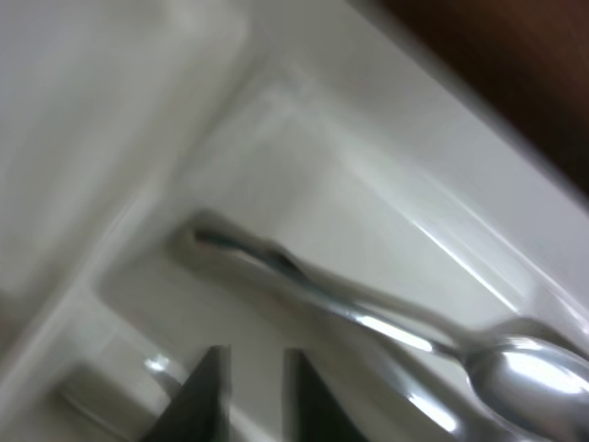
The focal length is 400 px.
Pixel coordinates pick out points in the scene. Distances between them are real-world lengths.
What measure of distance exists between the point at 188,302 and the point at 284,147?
2.86 inches

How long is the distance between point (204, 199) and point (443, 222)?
9.8 cm

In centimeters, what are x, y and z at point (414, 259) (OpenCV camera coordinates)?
(5.0, 1.6, 17.4)

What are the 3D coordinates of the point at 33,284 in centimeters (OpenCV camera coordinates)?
(-12.7, 3.1, 18.1)

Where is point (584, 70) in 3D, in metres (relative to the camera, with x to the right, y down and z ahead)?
(0.108, -0.056, 0.159)

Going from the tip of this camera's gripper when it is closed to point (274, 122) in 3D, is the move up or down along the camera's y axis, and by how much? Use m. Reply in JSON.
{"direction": "up", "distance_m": 0.073}

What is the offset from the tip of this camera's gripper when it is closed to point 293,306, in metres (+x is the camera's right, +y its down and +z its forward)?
(0.010, 0.003, 0.082)

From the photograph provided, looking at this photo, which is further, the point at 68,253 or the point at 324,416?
the point at 68,253

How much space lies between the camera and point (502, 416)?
0.606 feet

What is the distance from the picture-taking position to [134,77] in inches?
6.43

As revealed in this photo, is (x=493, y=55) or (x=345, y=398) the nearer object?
(x=493, y=55)

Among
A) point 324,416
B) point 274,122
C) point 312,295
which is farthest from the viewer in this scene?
point 312,295

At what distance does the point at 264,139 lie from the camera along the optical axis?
0.530 ft

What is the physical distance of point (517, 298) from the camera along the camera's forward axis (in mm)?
174

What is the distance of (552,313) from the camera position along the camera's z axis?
0.565 ft

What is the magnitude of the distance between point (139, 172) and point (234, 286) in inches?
2.61

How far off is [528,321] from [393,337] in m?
0.055

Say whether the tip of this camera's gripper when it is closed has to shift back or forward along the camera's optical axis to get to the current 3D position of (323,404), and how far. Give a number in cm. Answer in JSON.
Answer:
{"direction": "back", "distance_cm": 2.9}

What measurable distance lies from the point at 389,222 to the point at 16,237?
172 millimetres

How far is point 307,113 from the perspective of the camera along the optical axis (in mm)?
148

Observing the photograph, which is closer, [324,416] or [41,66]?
[324,416]

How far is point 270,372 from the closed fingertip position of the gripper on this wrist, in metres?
0.065

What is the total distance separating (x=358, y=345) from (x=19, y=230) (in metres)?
0.167

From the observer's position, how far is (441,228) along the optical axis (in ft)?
0.553

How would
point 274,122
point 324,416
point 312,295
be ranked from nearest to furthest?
point 324,416, point 274,122, point 312,295

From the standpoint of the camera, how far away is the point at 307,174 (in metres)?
0.166

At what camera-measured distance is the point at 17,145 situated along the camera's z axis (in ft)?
0.550
